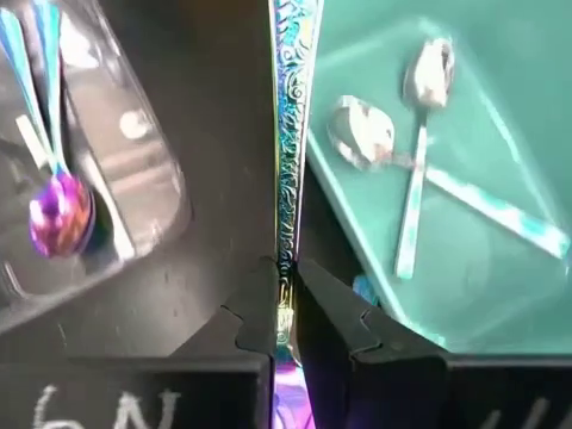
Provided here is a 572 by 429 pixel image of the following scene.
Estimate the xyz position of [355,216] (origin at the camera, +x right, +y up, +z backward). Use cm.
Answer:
(5.1, -0.1, -29.3)

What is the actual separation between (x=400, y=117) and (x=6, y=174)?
306mm

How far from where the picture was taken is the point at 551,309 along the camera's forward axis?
0.29 metres

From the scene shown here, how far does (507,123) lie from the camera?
0.31 m

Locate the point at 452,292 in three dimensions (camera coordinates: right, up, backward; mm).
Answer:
(120, -57, -292)

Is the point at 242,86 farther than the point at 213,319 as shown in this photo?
Yes

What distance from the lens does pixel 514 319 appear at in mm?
290

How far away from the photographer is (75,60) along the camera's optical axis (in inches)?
11.46

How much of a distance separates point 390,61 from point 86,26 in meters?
0.24

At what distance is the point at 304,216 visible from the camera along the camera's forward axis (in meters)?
0.30

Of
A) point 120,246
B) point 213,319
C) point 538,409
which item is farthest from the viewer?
point 120,246

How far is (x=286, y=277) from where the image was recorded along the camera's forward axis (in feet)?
0.33

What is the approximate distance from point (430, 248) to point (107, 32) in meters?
0.30

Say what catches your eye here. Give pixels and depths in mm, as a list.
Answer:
- iridescent engraved handle (288, 143): 94 mm

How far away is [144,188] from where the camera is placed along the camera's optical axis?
0.29 metres

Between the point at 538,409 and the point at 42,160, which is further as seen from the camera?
the point at 42,160

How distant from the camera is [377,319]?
0.07 metres

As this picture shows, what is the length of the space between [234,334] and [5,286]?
288mm
